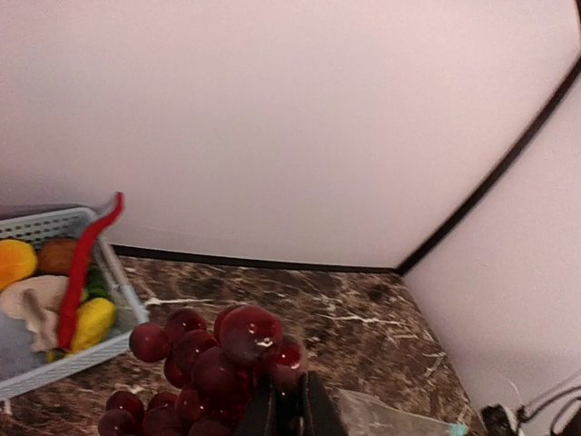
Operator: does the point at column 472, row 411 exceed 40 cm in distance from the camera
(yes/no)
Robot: Yes.
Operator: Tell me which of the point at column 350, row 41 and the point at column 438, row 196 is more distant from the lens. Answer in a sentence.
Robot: Of the point at column 350, row 41 and the point at column 438, row 196, the one farther from the camera is the point at column 438, row 196.
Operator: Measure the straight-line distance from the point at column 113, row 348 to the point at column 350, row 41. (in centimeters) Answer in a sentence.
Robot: Between the point at column 113, row 348 and the point at column 350, row 41, the distance is 50.7 cm.
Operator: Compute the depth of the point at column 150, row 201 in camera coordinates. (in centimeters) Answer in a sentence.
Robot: In this image, the depth of the point at column 150, row 201 is roughly 46.2 cm.
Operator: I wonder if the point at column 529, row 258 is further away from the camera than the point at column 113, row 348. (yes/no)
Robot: Yes.
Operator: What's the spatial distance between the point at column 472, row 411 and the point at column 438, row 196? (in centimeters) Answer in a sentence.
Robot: The straight-line distance between the point at column 472, row 411 and the point at column 438, row 196 is 60.6 cm.
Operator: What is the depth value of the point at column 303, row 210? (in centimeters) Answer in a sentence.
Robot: The distance between the lens and the point at column 303, row 210 is 61.2 cm.
